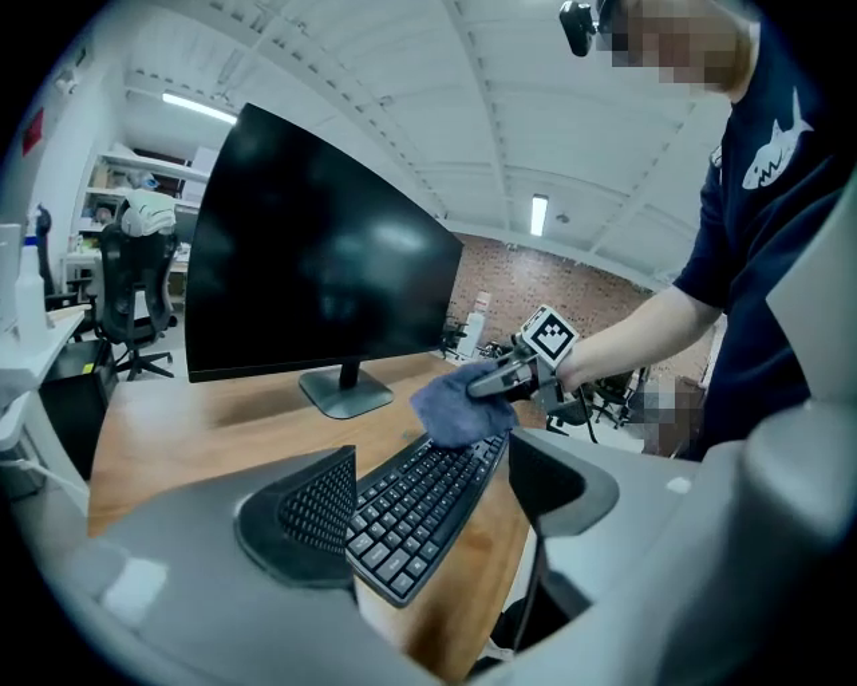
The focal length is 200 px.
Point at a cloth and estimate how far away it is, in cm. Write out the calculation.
Position in the image: (461, 406)
Edge pixels: (449, 372), (475, 441)
Size in pixels = sqrt((475 - 449)^2 + (441 - 372)^2) = 74 px
Physical size ≈ 12.8 cm
Distance = focal length * physical size / size in pixels = 200 * 12.8 / 74 = 34.6 cm
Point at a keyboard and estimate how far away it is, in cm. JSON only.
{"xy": [422, 505], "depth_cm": 21.6}
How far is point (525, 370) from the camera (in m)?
0.291
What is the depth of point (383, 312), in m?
0.429
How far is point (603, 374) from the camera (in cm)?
26.2
